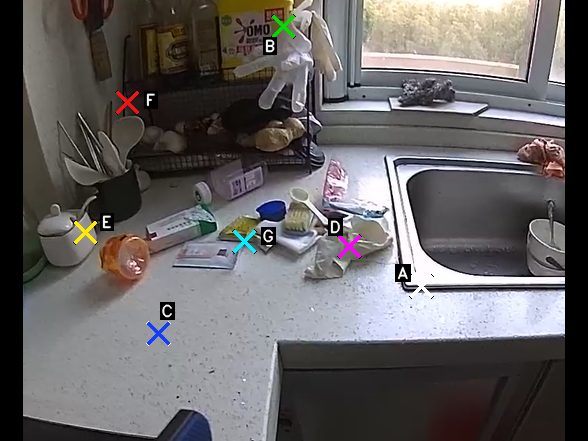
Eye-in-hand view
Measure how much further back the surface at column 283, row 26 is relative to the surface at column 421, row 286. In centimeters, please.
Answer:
21.1
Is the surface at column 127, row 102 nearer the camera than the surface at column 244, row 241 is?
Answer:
No.
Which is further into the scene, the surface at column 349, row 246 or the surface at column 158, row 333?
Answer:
surface at column 349, row 246
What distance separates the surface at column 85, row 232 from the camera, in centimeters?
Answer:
64.0
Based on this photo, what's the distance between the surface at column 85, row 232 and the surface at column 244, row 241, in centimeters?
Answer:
27.2
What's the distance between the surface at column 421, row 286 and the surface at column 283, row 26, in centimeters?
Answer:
52.7
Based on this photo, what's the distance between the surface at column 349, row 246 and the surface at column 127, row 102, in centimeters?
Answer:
57.8
